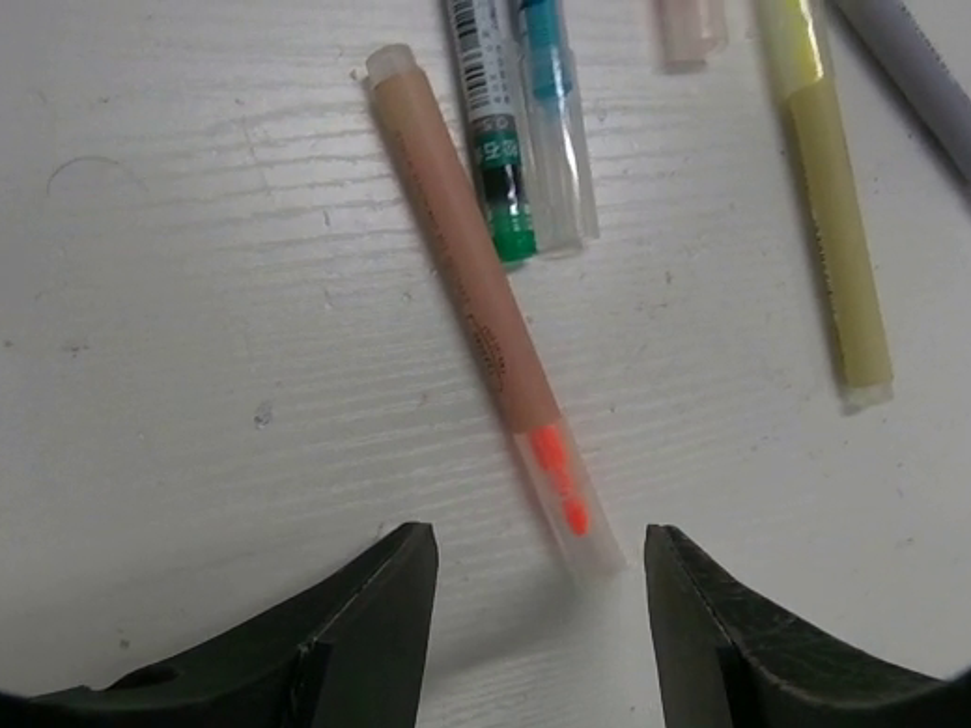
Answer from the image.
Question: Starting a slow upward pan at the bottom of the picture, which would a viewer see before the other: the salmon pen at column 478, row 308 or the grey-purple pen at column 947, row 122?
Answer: the salmon pen

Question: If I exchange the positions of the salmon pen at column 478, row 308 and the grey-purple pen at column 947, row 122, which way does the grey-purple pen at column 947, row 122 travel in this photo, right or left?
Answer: left

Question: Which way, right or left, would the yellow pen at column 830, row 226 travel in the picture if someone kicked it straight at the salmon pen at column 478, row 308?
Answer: left

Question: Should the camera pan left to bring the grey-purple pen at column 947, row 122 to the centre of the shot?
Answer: no

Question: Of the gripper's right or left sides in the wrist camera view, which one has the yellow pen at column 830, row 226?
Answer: right

